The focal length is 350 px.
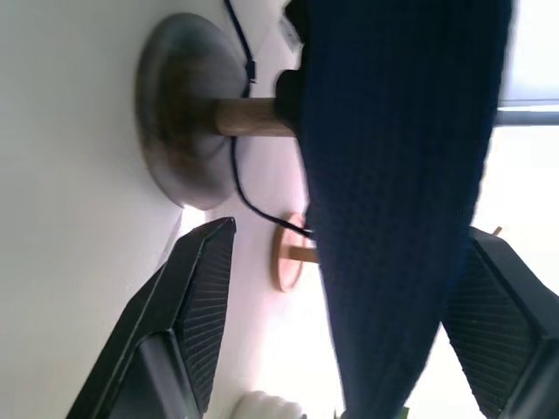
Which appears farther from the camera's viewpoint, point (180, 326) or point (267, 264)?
point (267, 264)

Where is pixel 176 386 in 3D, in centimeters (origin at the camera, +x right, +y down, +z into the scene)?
(-1.8, 3.2, 6.2)

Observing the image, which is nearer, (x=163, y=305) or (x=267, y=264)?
(x=163, y=305)

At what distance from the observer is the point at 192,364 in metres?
0.065

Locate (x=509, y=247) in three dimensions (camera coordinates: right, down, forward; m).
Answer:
(0.051, 0.008, 0.074)

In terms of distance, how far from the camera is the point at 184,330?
0.060 metres

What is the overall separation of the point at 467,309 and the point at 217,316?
0.057 meters

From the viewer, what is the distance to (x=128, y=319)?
0.201 feet

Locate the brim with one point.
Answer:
[393, 175]

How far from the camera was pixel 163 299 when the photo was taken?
0.064m

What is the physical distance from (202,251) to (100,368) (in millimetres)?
28

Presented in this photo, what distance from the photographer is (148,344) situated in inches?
2.27

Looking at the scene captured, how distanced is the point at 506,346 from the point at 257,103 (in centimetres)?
16.9

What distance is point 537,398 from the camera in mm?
63

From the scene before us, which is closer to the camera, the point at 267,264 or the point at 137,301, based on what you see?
the point at 137,301

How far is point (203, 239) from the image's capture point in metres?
0.078

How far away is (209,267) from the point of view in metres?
0.075
